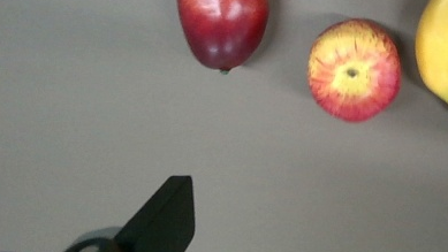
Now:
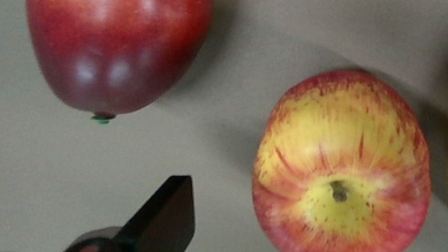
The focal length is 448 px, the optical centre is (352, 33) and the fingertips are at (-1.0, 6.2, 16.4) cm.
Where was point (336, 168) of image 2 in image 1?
[346, 59]
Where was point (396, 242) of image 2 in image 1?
[385, 92]
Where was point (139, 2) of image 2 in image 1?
[235, 3]
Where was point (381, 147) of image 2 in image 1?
[365, 44]
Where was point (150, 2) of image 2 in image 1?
[239, 2]
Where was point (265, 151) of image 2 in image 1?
[311, 62]
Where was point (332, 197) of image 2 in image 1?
[348, 77]
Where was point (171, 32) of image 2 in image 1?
[251, 16]
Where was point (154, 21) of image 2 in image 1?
[243, 12]
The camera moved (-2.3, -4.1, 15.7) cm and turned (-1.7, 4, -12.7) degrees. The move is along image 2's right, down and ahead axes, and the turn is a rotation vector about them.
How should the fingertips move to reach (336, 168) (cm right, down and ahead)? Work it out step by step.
Match in image 1: (346, 59)
Lens distortion: small
Without the rotation = (346, 59) rotated by (1.7, -4, 12.7) degrees = (311, 40)
Shift in y = 40 − 168 = -128 px
Pixels from centre = 40 − 33 = 7 px
Depth = (focal length × move down − pixels from centre × move ahead) ÷ shift = (448 × (-4.1) − 7 × 15.7) ÷ (-128) = (-1836.8 − 109.9) ÷ (-128) = -1946.7 ÷ (-128) = 15.2 cm
Right of the camera = (x − centre x) × depth ÷ focal length = (336 − 352) × 15.2 ÷ 448 = -0.5 cm
Down from the camera = (y − centre y) × depth ÷ focal length = (168 − 33) × 15.2 ÷ 448 = 4.6 cm
From the fingertips = (right, down, depth) − fingertips = (-0.5, 4.6, 15.2) − (-1.0, 6.2, 16.4) = (0.5, -1.6, -1.2) cm
Would closing now pinch that exact spot? maybe
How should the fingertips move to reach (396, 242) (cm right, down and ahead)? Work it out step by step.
Match in image 1: (385, 92)
Lens distortion: small
Without the rotation = (385, 92) rotated by (1.7, -4, 12.7) degrees = (342, 81)
Shift in y = 81 − 242 = -161 px
Pixels from centre = 81 − 33 = 48 px
Depth = (focal length × move down − pixels from centre × move ahead) ÷ shift = (448 × (-4.1) − 48 × 15.7) ÷ (-161) = (-1836.8 − 753.6) ÷ (-161) = -2590.4 ÷ (-161) = 16.1 cm
Right of the camera = (x − centre x) × depth ÷ focal length = (396 − 352) × 16.1 ÷ 448 = 1.6 cm
Down from the camera = (y − centre y) × depth ÷ focal length = (242 − 33) × 16.1 ÷ 448 = 7.5 cm
From the fingertips = (right, down, depth) − fingertips = (1.6, 7.5, 16.1) − (-1.0, 6.2, 16.4) = (2.6, 1.3, -0.3) cm
Would closing now pinch that exact spot? maybe
